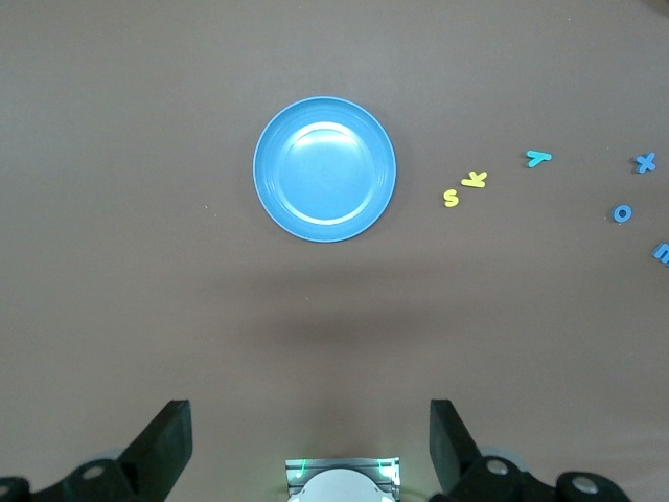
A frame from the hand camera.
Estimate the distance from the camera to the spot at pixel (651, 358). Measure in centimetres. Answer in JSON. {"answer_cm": 63.5}
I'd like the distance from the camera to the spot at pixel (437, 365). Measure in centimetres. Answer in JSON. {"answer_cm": 64.5}
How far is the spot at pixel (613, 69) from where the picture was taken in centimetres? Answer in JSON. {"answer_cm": 54.4}
